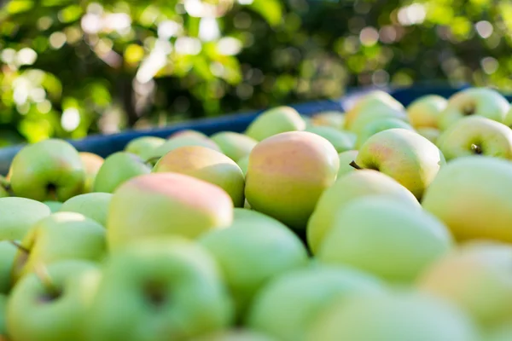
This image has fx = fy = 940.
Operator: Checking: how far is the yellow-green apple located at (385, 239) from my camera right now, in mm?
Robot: around 531 millimetres
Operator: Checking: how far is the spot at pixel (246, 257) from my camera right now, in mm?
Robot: around 520 millimetres
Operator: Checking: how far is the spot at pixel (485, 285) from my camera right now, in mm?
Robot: around 479 millimetres
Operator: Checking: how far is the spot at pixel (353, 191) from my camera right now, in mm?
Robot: around 628 millimetres
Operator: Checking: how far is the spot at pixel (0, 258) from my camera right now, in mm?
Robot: around 637 millimetres
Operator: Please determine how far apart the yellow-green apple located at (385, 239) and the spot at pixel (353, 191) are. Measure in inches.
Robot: around 4.0 inches
